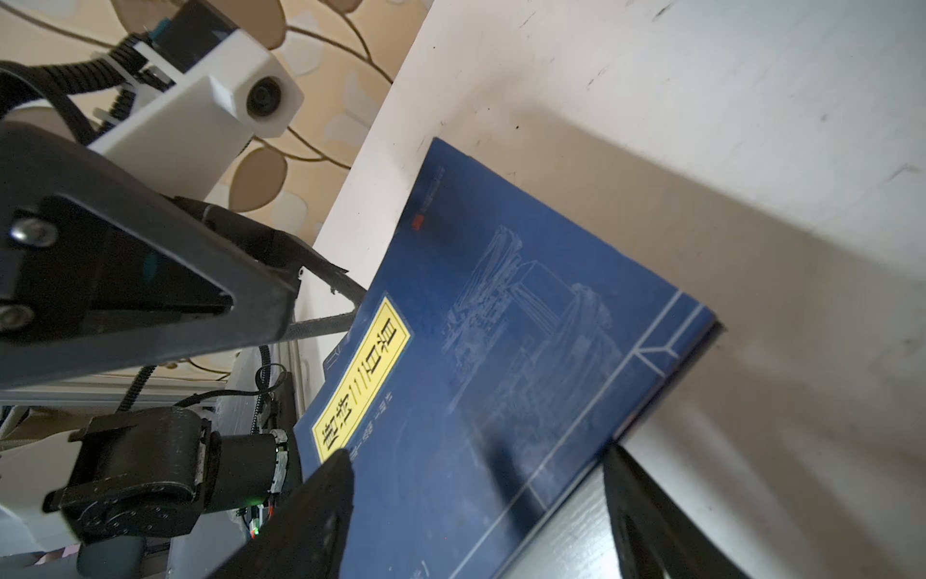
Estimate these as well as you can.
How far must you still advance to be level with the yellow title label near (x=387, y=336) (centimetres)?
7.2
Which way to the yellow title label from the tool tip, left or right?
left
